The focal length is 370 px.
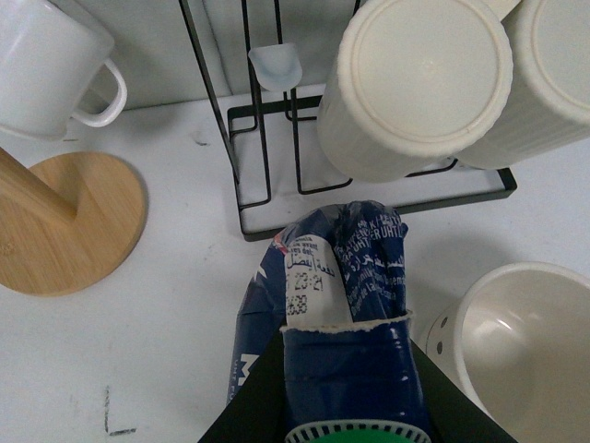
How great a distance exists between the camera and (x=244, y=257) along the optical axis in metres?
0.286

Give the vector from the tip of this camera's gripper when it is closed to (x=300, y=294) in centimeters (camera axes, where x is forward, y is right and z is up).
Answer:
(-3.1, -0.8, 0.8)

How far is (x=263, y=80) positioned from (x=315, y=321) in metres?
0.116

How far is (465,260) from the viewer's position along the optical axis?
28.1 cm

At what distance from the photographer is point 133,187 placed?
300 mm

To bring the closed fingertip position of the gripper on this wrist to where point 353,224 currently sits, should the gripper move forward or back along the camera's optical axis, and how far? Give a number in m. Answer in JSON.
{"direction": "back", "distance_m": 0.024}

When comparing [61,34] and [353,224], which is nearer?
[353,224]

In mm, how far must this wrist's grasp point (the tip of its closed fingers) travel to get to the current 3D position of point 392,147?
81

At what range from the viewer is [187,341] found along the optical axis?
0.852ft

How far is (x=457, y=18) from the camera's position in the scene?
0.500 ft

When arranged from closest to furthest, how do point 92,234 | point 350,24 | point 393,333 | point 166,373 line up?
1. point 393,333
2. point 350,24
3. point 166,373
4. point 92,234

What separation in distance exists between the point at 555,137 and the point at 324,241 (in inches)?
6.42

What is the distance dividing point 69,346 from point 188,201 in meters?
0.137

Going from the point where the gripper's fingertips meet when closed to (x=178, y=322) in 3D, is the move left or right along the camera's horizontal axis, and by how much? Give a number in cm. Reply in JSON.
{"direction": "left", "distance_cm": 9.3}

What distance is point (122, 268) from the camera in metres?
0.284

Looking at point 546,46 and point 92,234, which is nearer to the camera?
point 546,46

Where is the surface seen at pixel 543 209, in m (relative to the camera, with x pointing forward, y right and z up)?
(0.299, 0.204, 0.015)

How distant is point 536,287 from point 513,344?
0.227 feet

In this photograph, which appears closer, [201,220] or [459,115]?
[459,115]

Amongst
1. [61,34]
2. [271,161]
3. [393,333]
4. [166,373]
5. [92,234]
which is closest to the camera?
[393,333]

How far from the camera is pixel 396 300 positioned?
66 millimetres

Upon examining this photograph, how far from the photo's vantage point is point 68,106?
20.6 cm

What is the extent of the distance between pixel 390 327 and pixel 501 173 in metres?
0.298

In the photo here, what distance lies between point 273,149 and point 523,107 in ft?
0.658

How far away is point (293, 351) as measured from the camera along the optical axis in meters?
0.064

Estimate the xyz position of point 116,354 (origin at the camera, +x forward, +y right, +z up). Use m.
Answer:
(0.256, -0.125, -0.090)

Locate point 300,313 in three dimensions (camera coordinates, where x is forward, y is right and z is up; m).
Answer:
(0.068, 0.001, -0.016)
